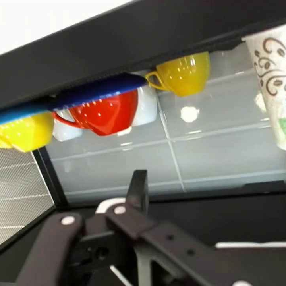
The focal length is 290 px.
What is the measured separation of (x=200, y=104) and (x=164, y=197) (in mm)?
216

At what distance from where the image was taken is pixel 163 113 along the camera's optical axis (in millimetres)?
619

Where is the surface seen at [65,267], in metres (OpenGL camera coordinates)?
(-0.022, -0.036, -0.087)

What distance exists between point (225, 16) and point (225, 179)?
44.2 centimetres

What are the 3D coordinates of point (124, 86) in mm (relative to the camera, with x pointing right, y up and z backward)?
(-20, 63, -329)

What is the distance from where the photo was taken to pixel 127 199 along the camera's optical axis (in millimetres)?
126

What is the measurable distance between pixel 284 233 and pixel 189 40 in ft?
1.10

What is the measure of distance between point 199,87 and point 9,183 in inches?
26.47

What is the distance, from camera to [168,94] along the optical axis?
60.2 centimetres

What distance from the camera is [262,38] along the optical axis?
0.769ft

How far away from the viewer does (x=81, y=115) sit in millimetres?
398

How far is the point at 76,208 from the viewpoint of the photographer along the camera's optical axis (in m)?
0.76

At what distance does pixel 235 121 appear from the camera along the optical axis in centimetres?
56.0

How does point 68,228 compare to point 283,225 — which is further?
point 283,225

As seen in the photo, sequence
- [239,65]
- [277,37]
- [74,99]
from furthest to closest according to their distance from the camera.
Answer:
[239,65], [74,99], [277,37]

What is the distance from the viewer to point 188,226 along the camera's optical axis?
0.51m

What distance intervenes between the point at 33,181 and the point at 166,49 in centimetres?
72.9

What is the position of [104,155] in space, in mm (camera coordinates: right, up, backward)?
(-90, -30, -719)

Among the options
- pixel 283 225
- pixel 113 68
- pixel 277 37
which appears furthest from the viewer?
pixel 283 225

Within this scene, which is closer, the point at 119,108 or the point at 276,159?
the point at 119,108

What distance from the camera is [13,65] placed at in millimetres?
324

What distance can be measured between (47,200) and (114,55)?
0.69 metres

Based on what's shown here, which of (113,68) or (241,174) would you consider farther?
(241,174)
